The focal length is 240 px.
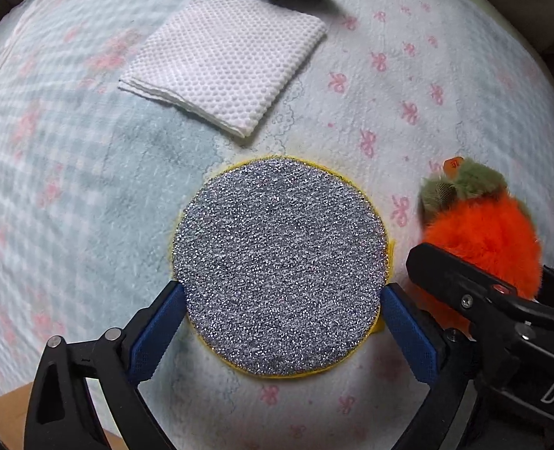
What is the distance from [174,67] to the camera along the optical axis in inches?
4.43

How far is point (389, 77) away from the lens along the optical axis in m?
0.12

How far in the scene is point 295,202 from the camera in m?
0.10

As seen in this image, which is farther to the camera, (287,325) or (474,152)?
(474,152)

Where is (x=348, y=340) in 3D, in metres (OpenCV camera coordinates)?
(0.033, 0.055, 0.102)

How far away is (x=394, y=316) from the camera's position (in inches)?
3.54

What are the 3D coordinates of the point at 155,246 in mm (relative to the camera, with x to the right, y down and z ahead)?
(-63, 11, 114)

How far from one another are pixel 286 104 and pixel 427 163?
0.09m

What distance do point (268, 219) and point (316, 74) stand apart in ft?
0.29

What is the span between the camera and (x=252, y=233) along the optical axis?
104 mm

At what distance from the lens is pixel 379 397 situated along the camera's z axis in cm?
11.6

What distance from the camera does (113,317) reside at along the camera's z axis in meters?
0.11

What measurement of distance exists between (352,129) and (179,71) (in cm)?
10.4

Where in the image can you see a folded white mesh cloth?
(225, 59)

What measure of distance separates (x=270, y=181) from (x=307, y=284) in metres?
0.05

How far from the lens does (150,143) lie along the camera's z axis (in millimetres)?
115
